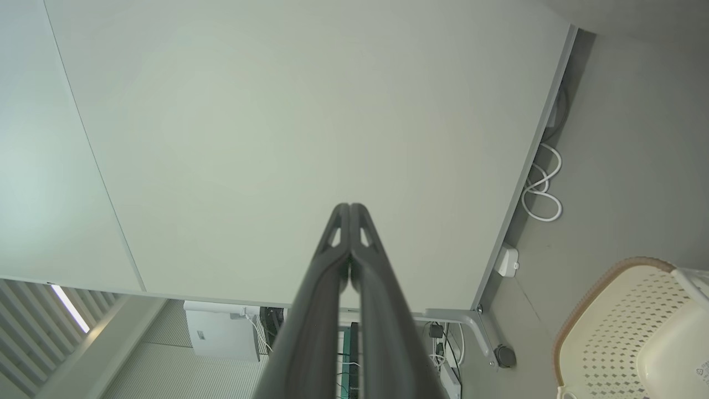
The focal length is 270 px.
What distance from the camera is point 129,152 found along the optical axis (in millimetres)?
701

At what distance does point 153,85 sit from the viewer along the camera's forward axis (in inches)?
24.34

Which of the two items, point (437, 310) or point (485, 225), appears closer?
point (485, 225)

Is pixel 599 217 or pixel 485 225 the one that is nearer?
pixel 599 217

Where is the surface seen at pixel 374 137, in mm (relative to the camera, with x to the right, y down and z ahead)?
(55, -149, 670)

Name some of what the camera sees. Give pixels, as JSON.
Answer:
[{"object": "white cable", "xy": [541, 194]}]

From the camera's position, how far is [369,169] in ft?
2.334

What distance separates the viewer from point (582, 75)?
60.5cm

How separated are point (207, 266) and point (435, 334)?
1.134m

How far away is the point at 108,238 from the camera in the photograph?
2.789ft

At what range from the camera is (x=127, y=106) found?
64.1 centimetres

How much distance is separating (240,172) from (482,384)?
113.9cm

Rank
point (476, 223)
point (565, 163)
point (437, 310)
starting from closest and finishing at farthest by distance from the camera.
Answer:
point (565, 163)
point (476, 223)
point (437, 310)

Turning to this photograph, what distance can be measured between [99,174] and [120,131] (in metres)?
0.171

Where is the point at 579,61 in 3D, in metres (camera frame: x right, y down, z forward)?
(0.540, -0.321, 0.613)

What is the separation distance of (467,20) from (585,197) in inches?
18.33

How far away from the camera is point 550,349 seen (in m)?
0.661

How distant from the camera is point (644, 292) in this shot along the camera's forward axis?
364 mm
